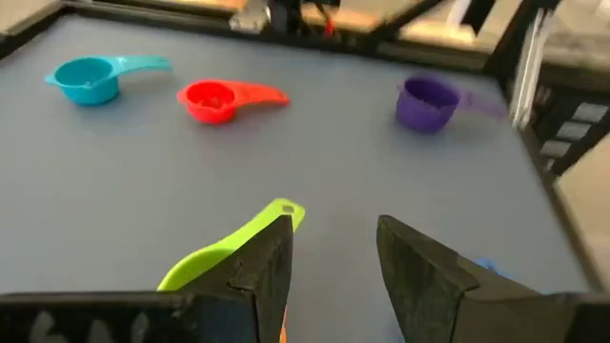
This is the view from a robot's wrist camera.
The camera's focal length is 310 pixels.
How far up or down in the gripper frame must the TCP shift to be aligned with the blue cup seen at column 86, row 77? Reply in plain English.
1.5 inches up relative to the gripper axis.
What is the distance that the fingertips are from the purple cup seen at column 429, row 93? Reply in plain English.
I'd put it at 14.1 inches.
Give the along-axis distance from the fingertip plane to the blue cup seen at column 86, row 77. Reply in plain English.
11.7 inches or so.
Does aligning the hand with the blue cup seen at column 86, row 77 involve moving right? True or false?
false
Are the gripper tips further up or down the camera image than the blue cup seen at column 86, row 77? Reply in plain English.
The gripper tips are further down in the camera image.
